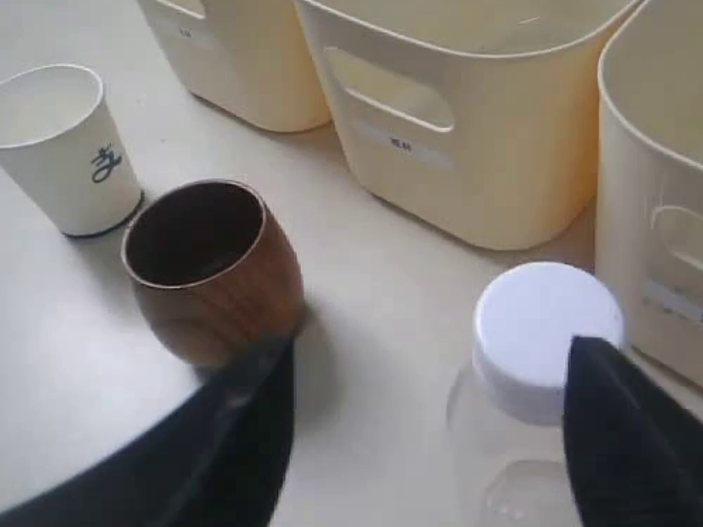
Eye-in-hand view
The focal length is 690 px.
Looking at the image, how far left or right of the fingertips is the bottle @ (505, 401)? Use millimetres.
Best guess: 18 millimetres right.
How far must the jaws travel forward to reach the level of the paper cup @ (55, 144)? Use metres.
0.255 metres forward.
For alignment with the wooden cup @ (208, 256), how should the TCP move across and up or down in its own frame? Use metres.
Go 0.116 metres left and 0.083 metres down.
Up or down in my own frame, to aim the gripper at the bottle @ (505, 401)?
In the tool frame, pointing straight at the bottle @ (505, 401) requires the gripper to move down.
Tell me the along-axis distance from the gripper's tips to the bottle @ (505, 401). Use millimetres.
Approximately 46 millimetres.
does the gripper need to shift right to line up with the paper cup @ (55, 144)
no
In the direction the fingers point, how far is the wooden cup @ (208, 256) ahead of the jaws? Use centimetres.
Estimated 23.0 centimetres.
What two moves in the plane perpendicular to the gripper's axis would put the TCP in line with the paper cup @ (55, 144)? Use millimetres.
Move the gripper 197 millimetres left and 29 millimetres down.
